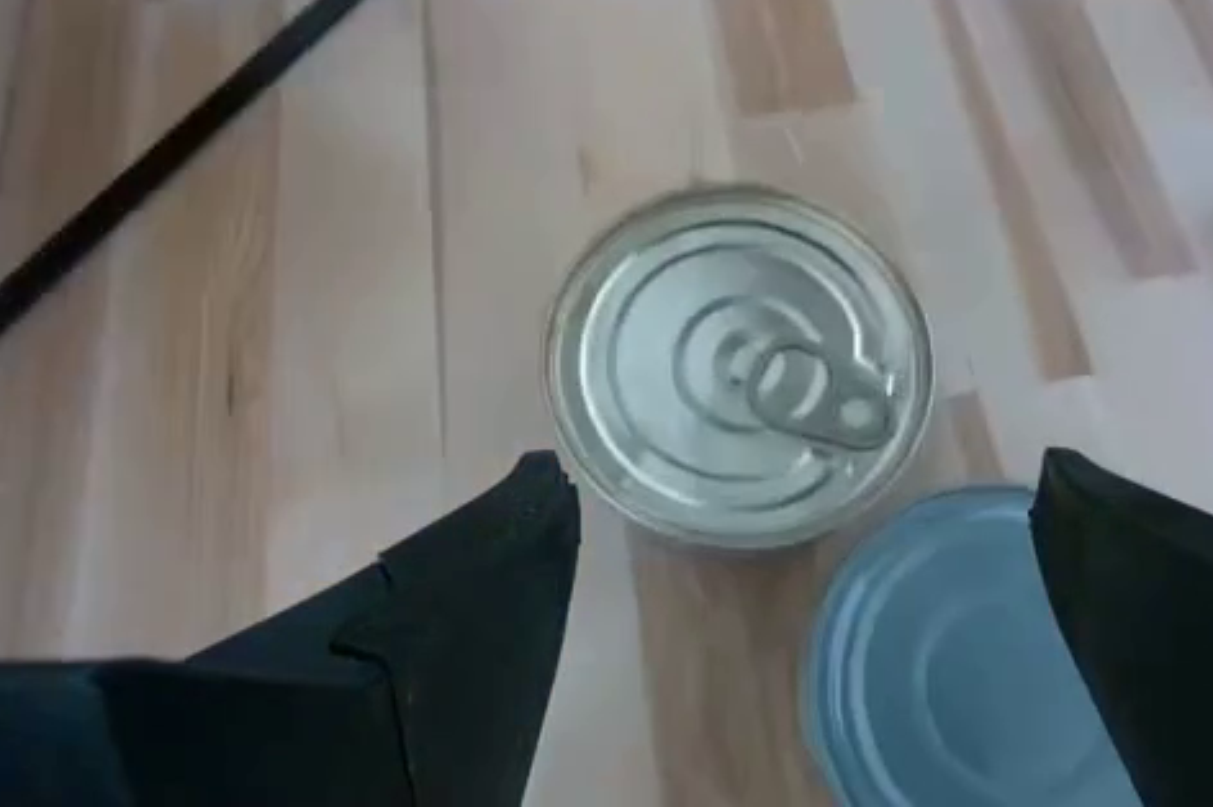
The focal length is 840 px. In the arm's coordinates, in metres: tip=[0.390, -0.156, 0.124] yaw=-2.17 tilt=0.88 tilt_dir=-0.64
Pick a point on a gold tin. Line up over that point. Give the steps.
Gold tin: at (743, 366)
Spot straight below the gripper: (749, 647)
Gap right in the picture ≈ -0.003 m
Gap up in the picture ≈ 0.051 m
Picture right, in the arm's axes = (cos(yaw), sin(yaw)) = (cos(-2.17), sin(-2.17)) = (-0.564, -0.826)
Picture up, in the arm's axes = (-sin(yaw), cos(yaw)) = (0.826, -0.564)
Move = gap right × picture right + gap up × picture up = -0.003 × (-0.564, -0.826) + 0.051 × (0.826, -0.564) = (0.044, -0.026) m
Goal = tip + move = (0.390, -0.156) + (0.044, -0.026) = (0.434, -0.182) m
Length of the move = √(0.044² + (-0.026)²) = 0.051 m
Lined up to begin with (within 0.02 m)? 0.051 ≥ 0.02, so no
